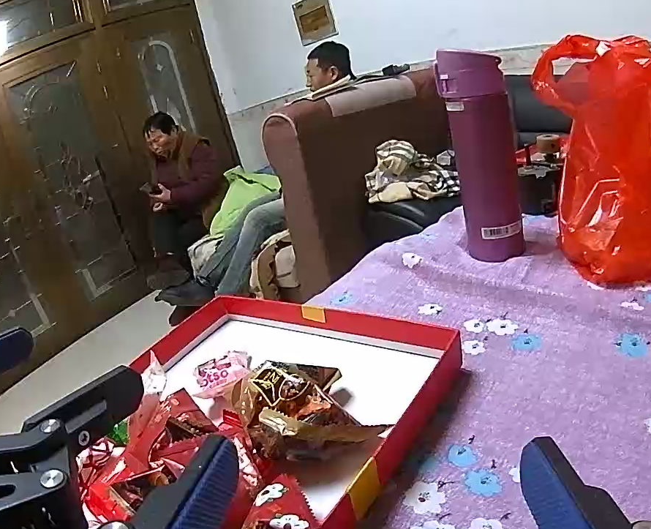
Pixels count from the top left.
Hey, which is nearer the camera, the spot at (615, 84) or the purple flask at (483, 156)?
the spot at (615, 84)
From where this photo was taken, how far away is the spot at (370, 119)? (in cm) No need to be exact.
about 154 cm
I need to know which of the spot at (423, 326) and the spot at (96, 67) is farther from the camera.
the spot at (96, 67)
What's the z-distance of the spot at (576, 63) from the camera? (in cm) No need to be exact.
about 35 cm
